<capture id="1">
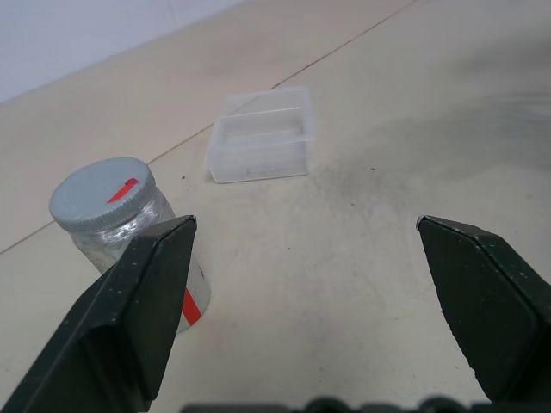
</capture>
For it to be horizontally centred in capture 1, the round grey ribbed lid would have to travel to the right.
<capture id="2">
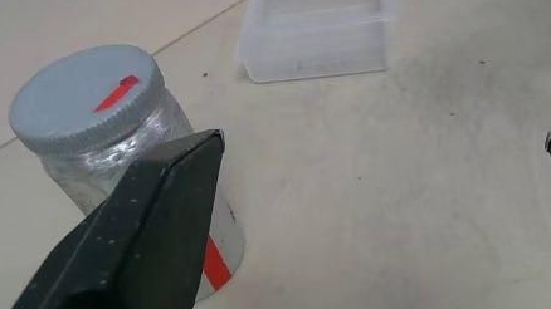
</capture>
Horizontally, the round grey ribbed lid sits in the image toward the left.
